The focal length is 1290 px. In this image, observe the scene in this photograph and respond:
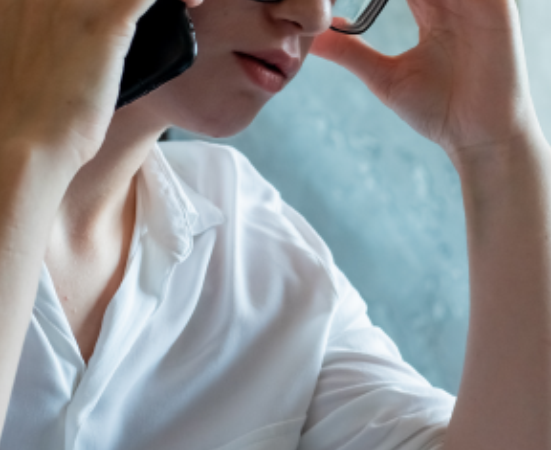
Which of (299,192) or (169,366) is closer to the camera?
(169,366)

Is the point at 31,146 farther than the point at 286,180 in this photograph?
No

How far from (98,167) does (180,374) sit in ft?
0.61

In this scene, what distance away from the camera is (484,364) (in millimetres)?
1006

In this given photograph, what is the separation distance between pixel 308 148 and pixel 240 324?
0.40 meters

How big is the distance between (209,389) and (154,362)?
5cm

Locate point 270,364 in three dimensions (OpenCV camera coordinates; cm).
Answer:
(0, 12, 109)

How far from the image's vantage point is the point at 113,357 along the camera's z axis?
3.24ft

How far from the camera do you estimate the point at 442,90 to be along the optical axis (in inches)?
44.5

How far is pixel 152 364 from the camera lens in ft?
3.41

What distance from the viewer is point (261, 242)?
3.88ft

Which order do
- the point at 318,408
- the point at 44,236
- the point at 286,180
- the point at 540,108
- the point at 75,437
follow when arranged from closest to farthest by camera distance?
the point at 44,236
the point at 75,437
the point at 318,408
the point at 286,180
the point at 540,108

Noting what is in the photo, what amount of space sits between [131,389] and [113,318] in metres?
0.06

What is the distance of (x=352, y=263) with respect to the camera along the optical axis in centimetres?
148

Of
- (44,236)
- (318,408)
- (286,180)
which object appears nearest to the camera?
(44,236)

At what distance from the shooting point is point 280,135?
56.8 inches

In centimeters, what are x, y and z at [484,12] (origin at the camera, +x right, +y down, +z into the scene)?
(18, -18, 110)

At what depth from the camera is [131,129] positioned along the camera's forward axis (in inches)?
41.8

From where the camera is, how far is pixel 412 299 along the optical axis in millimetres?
1504

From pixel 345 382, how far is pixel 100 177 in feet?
0.90

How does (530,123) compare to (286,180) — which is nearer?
(530,123)

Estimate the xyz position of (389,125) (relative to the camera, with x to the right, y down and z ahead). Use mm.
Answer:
(130, -115, 1498)

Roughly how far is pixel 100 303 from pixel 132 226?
0.32 ft
